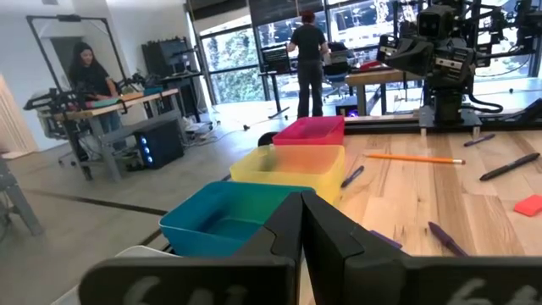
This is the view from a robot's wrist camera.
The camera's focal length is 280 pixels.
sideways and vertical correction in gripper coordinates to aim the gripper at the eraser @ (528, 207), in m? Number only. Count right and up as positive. (0.324, -0.131)
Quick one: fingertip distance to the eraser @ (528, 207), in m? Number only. 0.412
